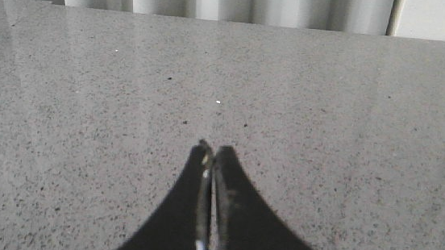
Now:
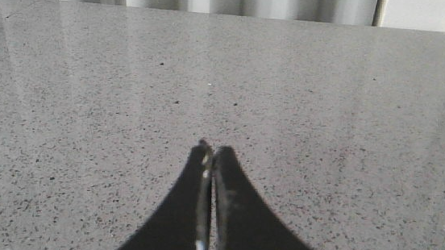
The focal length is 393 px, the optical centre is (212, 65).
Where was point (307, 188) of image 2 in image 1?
[321, 223]
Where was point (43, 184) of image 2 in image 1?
[48, 215]
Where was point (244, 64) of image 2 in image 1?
[254, 78]
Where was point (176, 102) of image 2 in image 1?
[185, 122]
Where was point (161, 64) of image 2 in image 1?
[169, 78]
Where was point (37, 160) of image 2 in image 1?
[42, 188]
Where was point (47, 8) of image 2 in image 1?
[54, 15]
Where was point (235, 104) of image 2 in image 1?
[245, 125]
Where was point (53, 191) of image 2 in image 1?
[58, 224]
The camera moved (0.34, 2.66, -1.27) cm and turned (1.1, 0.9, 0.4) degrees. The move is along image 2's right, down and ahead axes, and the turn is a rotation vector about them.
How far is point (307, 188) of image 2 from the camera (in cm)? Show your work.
In image 1: (321, 223)
Lens distortion: small
With the camera's turn undone = (321, 223) rotated by (-1.1, -0.9, -0.4) degrees = (316, 230)
Disparity in y = 230 − 188 = 42 px
Pixels from centre = 230 − 65 = 165 px
Depth = (focal length × move down − pixels from centre × move ahead) / disparity = (393 × 2.66 − 165 × (-1.27)) / 42 = (1045.38 − (-209.55)) / 42 = 1254.93 / 42 = 29.9 cm
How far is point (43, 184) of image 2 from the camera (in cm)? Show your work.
In image 1: (48, 215)
Lens distortion: small
With the camera's turn undone = (48, 215) rotated by (-1.1, -0.9, -0.4) degrees = (41, 226)
Disparity in y = 226 − 184 = 42 px
Pixels from centre = 226 − 65 = 161 px
Depth = (focal length × move down − pixels from centre × move ahead) / disparity = (393 × 2.66 − 161 × (-1.27)) / 42 = (1045.38 − (-204.47)) / 42 = 1249.85 / 42 = 29.8 cm
